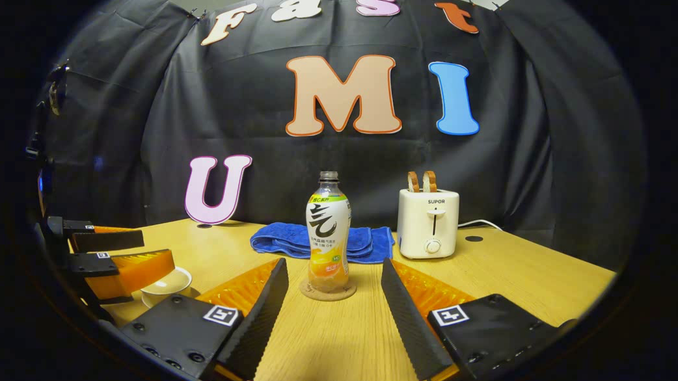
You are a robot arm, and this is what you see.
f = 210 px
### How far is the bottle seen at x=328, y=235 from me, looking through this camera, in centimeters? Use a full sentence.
The bottle seen at x=328, y=235 sits 27 centimeters from the camera.

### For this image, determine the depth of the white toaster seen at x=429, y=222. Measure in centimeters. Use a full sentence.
The white toaster seen at x=429, y=222 has a depth from the camera of 39 centimeters.

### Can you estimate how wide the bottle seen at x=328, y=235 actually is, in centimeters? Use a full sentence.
The real width of the bottle seen at x=328, y=235 is roughly 6 centimeters.

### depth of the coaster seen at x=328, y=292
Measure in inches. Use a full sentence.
The coaster seen at x=328, y=292 has a depth from the camera of 11 inches.

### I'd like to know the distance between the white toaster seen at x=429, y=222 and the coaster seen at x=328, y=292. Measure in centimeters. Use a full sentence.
In the real scene, the white toaster seen at x=429, y=222 and the coaster seen at x=328, y=292 are separated by 25 centimeters, point to point.

